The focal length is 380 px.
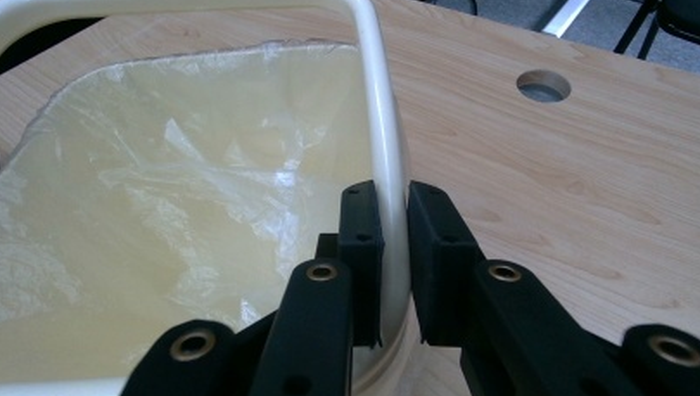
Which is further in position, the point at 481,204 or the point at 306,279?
the point at 481,204

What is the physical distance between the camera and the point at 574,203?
283 mm

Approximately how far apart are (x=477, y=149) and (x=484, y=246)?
0.308ft

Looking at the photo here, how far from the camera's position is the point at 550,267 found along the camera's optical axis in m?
0.256

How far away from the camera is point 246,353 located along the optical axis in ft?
0.206

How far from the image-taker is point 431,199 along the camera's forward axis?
9.0 cm

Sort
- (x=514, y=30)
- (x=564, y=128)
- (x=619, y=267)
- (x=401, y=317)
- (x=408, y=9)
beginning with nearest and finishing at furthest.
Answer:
(x=401, y=317) → (x=619, y=267) → (x=564, y=128) → (x=514, y=30) → (x=408, y=9)

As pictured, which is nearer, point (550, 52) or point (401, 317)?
point (401, 317)

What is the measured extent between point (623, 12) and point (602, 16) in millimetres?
80

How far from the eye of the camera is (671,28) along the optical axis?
2.345ft

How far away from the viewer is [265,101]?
0.199m

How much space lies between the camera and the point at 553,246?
26.4cm

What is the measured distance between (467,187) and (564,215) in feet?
0.239

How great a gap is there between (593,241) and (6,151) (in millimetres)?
534

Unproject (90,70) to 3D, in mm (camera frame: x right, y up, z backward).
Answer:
(-310, 153, -448)

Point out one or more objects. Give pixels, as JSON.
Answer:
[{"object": "white rim ring", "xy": [381, 120]}, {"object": "thin clear plastic liner", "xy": [161, 215]}]

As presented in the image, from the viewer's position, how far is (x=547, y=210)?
281 mm

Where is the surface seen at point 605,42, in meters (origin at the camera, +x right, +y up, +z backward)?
(0.937, 0.570, -1.352)
